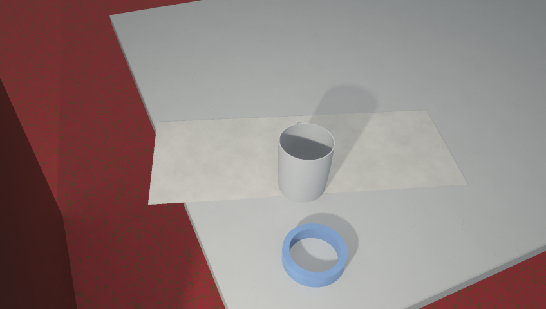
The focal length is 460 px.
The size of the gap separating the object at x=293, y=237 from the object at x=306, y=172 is 5.9 cm.
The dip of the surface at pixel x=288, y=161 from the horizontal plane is 90°.
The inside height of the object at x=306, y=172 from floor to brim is 10.0 cm.
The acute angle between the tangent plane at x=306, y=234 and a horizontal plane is 90°.
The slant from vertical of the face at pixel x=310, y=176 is 1°.
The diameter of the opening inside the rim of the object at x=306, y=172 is 8.6 cm.
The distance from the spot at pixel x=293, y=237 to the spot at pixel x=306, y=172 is 10.2 cm.
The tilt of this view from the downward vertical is 46°.
